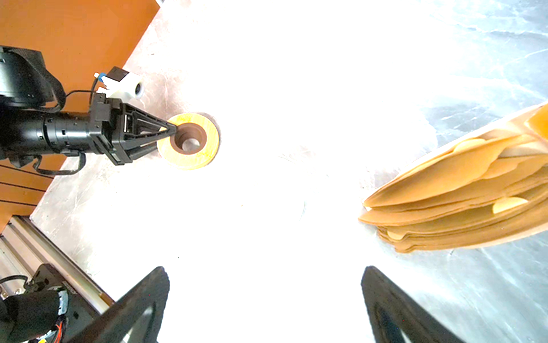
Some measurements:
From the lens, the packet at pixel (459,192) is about 6.3 inches away.
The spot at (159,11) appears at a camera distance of 23.5 inches.
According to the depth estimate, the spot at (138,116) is 12.2 inches from the camera.
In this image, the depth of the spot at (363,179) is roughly 10.1 inches.
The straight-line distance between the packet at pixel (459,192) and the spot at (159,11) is 32.0 inches.
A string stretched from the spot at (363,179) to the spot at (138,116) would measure 13.8 inches.
